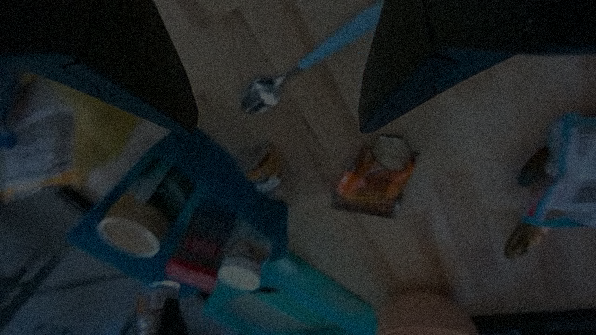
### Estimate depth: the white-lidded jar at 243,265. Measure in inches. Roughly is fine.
12 inches

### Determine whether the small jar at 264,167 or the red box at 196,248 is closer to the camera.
The small jar

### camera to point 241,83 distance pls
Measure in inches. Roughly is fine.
11 inches

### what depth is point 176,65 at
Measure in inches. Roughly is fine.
4 inches

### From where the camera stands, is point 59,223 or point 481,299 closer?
Point 481,299

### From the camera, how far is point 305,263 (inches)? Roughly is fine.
18 inches

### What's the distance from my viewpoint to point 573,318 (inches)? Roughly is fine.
17 inches

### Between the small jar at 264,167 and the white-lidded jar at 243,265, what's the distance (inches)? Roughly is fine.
4 inches

